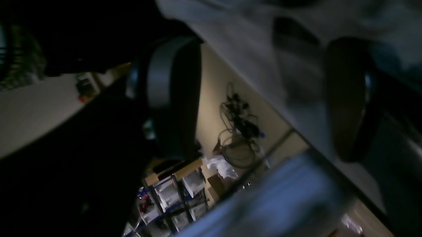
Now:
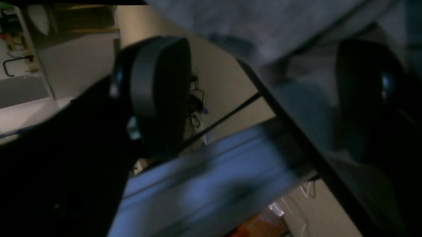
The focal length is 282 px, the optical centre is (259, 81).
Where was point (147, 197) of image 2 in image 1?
[212, 233]
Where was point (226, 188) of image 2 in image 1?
[279, 216]
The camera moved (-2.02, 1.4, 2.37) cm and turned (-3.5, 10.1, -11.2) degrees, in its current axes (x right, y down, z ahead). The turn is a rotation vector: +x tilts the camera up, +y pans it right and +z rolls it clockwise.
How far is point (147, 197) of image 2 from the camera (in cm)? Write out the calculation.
Match in image 1: (212, 233)
Lens distortion: small
Without the rotation = (212, 233) rotated by (3.5, -10.1, 11.2) degrees = (133, 202)
Shift in x = 133 - 147 = -14 px
Pixels from centre = 133 - 259 = -126 px
Depth = (focal length × move right - pixels from centre × move ahead) / shift = (282 × (-2.02) - (-126) × 2.37) / (-14) = (-569.64 - (-298.62)) / (-14) = -271.02 / (-14) = 19.4 cm
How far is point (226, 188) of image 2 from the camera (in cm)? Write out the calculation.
Match in image 1: (279, 216)
Lens distortion: small
Without the rotation = (279, 216) rotated by (3.5, -10.1, 11.2) degrees = (205, 193)
Shift in x = 205 - 226 = -21 px
Pixels from centre = 205 - 259 = -54 px
Depth = (focal length × move right - pixels from centre × move ahead) / shift = (282 × (-2.02) - (-54) × 2.37) / (-21) = (-569.64 - (-127.98)) / (-21) = -441.66 / (-21) = 21.0 cm
